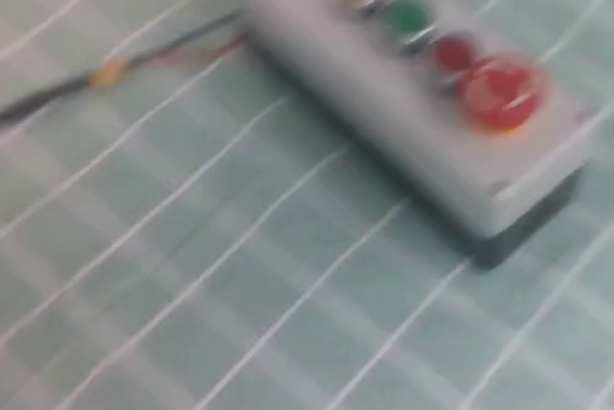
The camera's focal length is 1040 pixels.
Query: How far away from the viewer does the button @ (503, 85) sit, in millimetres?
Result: approximately 472 mm
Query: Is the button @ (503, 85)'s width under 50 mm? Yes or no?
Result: yes
